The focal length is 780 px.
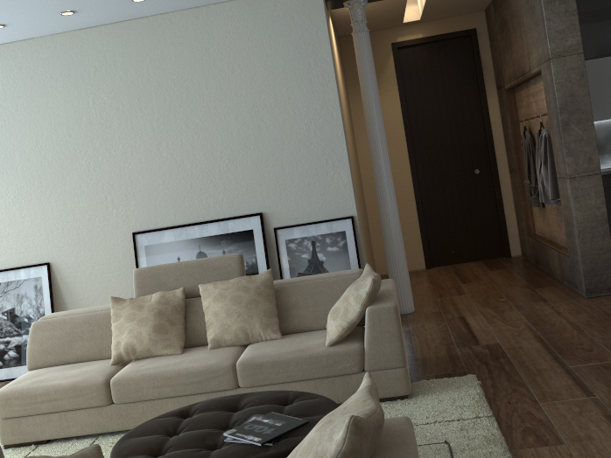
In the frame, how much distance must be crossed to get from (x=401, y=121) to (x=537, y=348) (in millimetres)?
4701

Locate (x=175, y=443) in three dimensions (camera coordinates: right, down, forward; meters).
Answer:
(-0.56, 0.92, 3.37)

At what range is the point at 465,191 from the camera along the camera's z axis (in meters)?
9.57

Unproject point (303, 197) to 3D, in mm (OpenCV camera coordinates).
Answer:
(-20, -270, 6733)

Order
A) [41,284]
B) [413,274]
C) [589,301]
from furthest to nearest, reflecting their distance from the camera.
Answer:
[413,274], [41,284], [589,301]

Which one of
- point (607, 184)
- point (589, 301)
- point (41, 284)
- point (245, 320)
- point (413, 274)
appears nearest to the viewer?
point (245, 320)

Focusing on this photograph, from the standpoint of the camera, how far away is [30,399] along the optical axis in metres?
4.77

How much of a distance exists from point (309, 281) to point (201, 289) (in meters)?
0.73

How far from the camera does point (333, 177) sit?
6692 millimetres

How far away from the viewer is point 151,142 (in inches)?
268

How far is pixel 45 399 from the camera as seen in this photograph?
4762 millimetres

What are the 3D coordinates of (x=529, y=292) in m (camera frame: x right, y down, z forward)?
(2.06, 0.58, 7.22)

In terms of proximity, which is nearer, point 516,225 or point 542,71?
point 542,71

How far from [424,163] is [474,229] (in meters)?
1.01

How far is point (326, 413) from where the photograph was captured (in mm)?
3477

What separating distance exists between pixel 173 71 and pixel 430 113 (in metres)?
3.87

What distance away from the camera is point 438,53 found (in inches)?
372

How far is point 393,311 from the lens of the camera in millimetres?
4525

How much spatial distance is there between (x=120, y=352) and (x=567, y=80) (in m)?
4.18

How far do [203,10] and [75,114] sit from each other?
1.48 meters

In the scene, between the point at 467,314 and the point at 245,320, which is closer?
the point at 245,320

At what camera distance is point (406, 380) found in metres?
4.56

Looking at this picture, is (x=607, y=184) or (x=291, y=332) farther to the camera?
(x=607, y=184)
